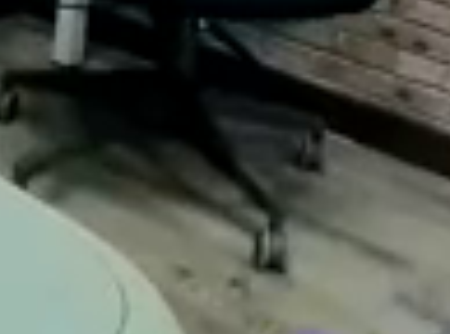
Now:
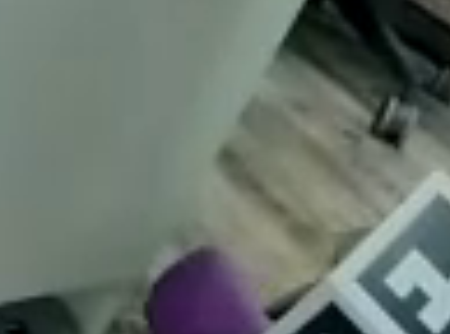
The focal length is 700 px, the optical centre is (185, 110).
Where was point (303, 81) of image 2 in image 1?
[178, 230]
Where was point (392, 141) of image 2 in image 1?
[277, 269]
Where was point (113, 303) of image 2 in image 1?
out of view
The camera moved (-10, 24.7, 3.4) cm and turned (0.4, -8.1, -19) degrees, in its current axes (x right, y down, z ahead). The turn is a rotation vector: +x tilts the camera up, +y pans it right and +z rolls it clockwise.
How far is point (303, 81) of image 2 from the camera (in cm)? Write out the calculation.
Same point in image 1: (178, 230)
Lens distortion: small
Without the rotation = (178, 230) rotated by (-0.4, 8.1, 19) degrees = (236, 243)
Shift in y = 243 − 81 = 162 px
Pixels from centre = 243 − 110 = 133 px
Depth = (focal length × move down − pixels from centre × move ahead) / shift = (700 × 24.7 − 133 × 3.4) / 162 = (17290 − 452.2) / 162 = 16837.8 / 162 = 103.9 cm
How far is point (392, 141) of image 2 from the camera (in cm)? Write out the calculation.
Same point in image 1: (277, 269)
Lens distortion: small
Without the rotation = (277, 269) rotated by (-0.4, 8.1, 19) degrees = (319, 316)
Shift in y = 316 − 141 = 175 px
Pixels from centre = 316 − 110 = 206 px
Depth = (focal length × move down − pixels from centre × move ahead) / shift = (700 × 24.7 − 206 × 3.4) / 175 = (17290 − 700.4) / 175 = 16589.6 / 175 = 94.8 cm
